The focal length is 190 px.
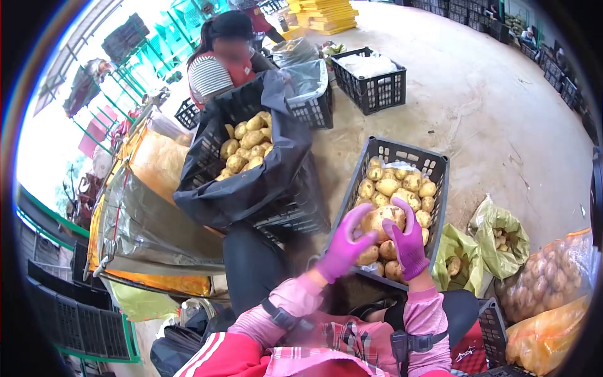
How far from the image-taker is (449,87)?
1.005 meters

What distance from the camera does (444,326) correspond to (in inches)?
9.77

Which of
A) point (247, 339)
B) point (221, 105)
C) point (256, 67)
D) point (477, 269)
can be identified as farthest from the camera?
point (256, 67)

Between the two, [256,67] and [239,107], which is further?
[256,67]

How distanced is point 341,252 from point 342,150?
78.1cm

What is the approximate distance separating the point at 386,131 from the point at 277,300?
3.371ft

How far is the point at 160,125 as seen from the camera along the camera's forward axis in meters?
0.653

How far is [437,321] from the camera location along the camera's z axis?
251 mm

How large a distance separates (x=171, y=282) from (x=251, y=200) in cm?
67.0

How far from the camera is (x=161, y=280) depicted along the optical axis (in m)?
0.628

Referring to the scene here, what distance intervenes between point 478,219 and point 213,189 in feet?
3.266

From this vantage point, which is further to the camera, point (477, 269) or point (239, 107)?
point (239, 107)

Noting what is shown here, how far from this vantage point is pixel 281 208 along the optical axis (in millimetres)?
608

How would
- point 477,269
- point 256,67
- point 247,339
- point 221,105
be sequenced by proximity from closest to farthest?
point 247,339
point 477,269
point 221,105
point 256,67

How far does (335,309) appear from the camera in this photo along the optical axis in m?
0.742

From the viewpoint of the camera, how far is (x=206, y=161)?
1.961 feet

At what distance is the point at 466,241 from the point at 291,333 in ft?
2.158

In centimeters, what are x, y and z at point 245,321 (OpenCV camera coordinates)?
(-12.8, 23.5, 31.6)

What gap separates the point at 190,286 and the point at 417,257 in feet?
3.314

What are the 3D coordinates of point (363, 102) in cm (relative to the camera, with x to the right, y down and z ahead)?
(32.4, -61.1, 102.6)

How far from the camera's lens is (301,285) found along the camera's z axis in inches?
13.77

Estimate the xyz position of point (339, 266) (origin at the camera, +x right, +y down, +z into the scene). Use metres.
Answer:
(0.055, 0.120, 0.355)
